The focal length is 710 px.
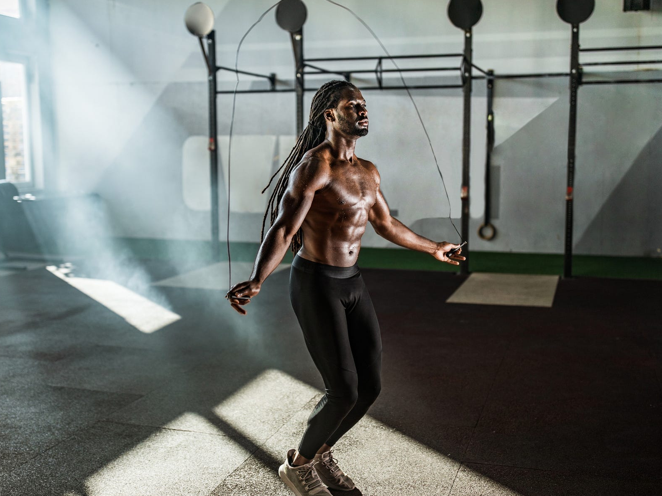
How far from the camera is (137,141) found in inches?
404

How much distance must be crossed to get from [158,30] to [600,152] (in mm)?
6128

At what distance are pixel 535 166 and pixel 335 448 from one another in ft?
21.3

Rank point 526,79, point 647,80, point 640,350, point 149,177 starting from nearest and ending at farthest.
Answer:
point 640,350 → point 647,80 → point 526,79 → point 149,177

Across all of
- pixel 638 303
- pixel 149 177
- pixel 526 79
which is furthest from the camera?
pixel 149 177

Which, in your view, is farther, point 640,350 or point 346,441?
point 640,350

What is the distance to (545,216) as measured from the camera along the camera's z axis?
8.85 metres

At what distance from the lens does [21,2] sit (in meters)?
9.91

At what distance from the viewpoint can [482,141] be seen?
892 cm

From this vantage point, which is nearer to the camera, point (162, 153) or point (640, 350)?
point (640, 350)

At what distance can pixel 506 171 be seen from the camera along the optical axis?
891cm

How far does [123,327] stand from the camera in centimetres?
543

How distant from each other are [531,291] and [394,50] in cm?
398

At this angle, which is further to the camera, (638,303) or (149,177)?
(149,177)

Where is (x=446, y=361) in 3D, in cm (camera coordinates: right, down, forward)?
(73, 71, 448)

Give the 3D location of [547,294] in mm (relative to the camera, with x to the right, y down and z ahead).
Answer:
(1959, 421, 6465)

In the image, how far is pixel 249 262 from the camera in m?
8.33

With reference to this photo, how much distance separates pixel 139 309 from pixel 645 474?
432 centimetres

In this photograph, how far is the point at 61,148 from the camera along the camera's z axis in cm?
1064

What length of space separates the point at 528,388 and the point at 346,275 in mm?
1907

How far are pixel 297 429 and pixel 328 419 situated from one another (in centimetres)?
90

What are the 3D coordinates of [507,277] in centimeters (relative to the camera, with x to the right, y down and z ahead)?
(183, 30, 736)

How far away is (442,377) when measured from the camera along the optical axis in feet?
13.6
